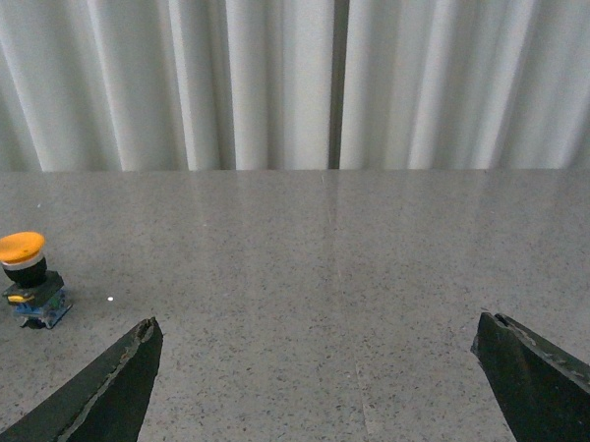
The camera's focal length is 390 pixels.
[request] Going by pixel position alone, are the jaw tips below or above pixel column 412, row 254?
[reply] below
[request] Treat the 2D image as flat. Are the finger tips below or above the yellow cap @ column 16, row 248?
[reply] below
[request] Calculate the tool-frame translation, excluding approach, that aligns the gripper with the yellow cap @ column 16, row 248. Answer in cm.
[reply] left: 21.1; down: 8.7
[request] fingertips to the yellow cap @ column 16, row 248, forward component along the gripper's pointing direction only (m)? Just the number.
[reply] 0.182
